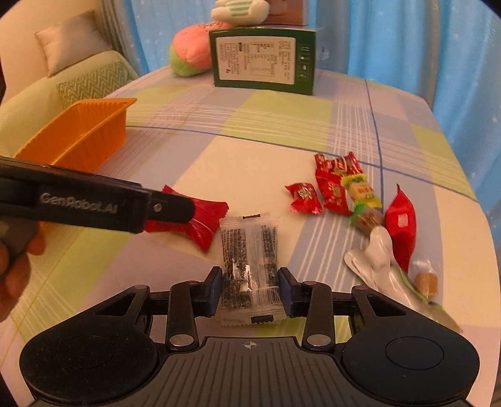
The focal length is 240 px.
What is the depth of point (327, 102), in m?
0.366
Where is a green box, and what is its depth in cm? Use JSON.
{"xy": [268, 57], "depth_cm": 35.1}
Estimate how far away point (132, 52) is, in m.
1.053
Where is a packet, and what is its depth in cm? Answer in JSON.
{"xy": [307, 202], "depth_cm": 20.6}
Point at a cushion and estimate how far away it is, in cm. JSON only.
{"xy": [98, 84], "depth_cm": 89.6}
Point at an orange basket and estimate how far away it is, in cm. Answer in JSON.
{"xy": [82, 137], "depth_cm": 22.6}
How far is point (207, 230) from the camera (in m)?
0.194
